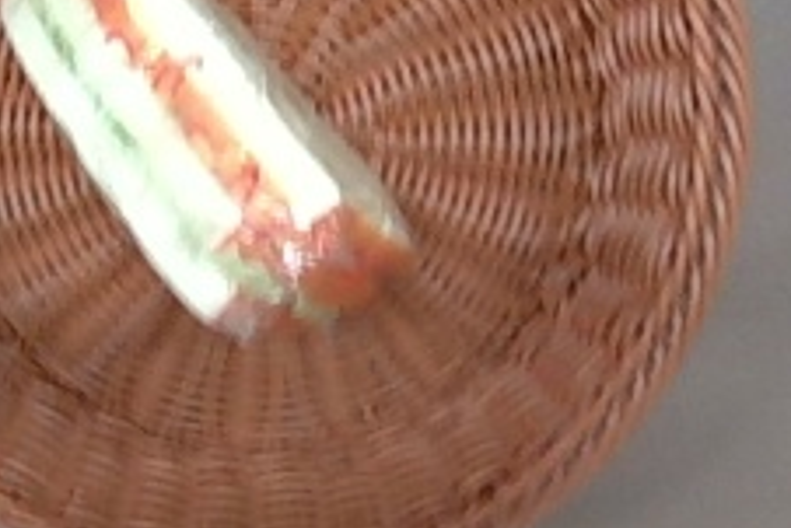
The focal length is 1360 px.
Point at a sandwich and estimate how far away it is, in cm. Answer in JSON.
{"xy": [201, 120], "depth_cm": 34.4}
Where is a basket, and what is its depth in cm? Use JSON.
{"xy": [589, 291], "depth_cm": 43.5}
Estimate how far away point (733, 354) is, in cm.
47.1
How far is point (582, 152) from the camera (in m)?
0.44
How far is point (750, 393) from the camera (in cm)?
47.5
